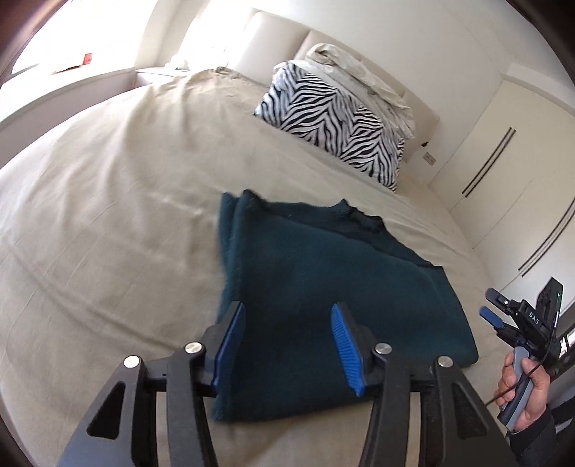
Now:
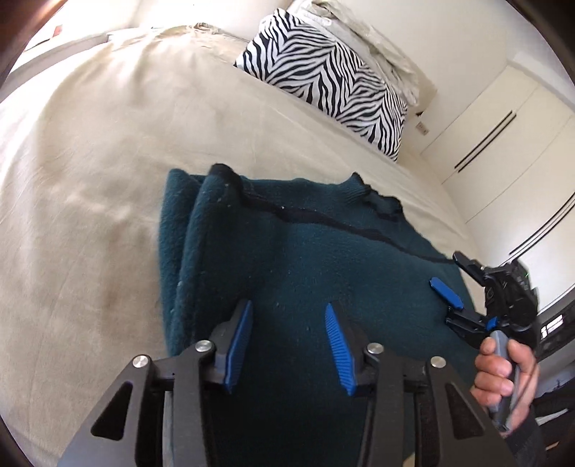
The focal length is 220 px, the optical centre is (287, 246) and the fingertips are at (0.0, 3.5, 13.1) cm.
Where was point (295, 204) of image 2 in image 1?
[297, 217]
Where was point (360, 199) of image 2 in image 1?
[347, 216]
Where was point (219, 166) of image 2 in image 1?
[248, 190]
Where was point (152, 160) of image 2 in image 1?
[210, 187]
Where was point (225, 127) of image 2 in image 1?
[253, 168]
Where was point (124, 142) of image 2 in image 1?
[191, 174]
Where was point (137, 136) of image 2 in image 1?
[197, 172]
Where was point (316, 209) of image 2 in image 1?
[311, 221]
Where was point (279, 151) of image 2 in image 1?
[289, 185]
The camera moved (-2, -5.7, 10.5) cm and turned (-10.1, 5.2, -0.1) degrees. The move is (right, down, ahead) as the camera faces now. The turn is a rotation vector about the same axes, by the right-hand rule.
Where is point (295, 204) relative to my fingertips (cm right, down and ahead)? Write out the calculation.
Match in image 1: (297, 217)
Lens distortion: small
Corrected for the turn = (297, 217) rotated by (10.1, -5.2, 0.1) degrees = (277, 176)
Parallax in y = 176 − 204 = -28 px
Pixels from centre = 176 − 246 = -70 px
Depth = (focal length × move down − pixels from centre × move ahead) ÷ parallax = (220 × (-5.7) − (-70) × 10.5) ÷ (-28) = (-1254 − (-735)) ÷ (-28) = -519 ÷ (-28) = 18.5 cm
Right of the camera = (x − centre x) × depth ÷ focal length = (295 − 287) × 18.5 ÷ 220 = 0.7 cm
Down from the camera = (y − centre y) × depth ÷ focal length = (204 − 246) × 18.5 ÷ 220 = -3.5 cm
From the fingertips = (right, down, depth) − fingertips = (0.7, -3.5, 18.5) − (0.0, 3.5, 13.1) = (0.7, -7.0, 5.4) cm
Between the fingers? no
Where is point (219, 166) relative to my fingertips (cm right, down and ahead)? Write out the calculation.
Match in image 1: (248, 190)
Lens distortion: too large to triangulate
Depth by eye ≈ 13.5 cm
Right of the camera ≈ -4.5 cm
Down from the camera ≈ -5.3 cm
From the fingertips = (right, down, depth) − fingertips = (-4.5, -5.3, 13.5) − (0.0, 3.5, 13.1) = (-4.5, -8.8, 0.4) cm
Between the fingers? no
